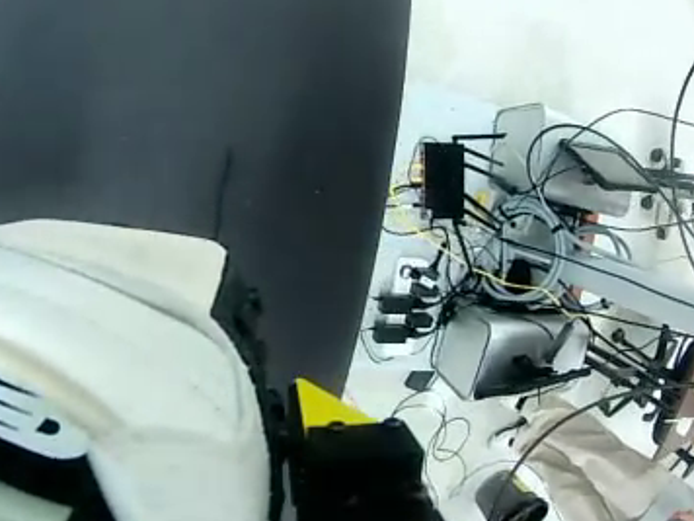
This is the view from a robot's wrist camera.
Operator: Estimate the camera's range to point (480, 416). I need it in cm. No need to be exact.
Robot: 146 cm.
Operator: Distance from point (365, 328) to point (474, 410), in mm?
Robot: 689 mm.
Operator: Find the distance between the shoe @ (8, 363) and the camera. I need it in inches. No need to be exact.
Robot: 2 in.
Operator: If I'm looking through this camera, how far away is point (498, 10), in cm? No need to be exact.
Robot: 113 cm.
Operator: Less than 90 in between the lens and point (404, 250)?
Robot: Yes.
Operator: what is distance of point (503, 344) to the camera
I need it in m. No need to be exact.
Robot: 0.99 m.
